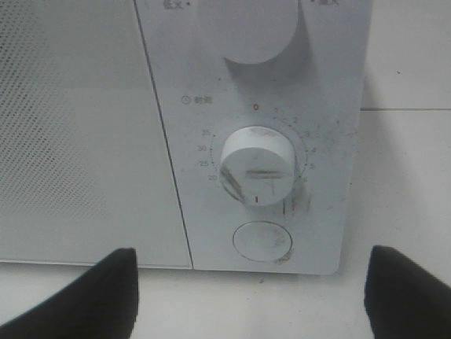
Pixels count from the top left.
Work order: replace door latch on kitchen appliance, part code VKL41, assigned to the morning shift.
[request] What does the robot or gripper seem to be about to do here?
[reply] It seems to be approaching a microwave's control panel, perhaps to turn a knob or press the button.
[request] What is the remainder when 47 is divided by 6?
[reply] The remainder is 5, because 6 times 7 is 42.
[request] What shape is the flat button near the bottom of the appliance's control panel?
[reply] It is round, looking like a slightly flattened circle from this angle.
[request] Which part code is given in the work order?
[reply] VKL41
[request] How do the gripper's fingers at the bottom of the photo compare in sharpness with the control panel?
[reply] The dark fingers are blurry, while the control panel is in clearer focus.
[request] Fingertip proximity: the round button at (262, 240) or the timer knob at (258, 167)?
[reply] timer knob
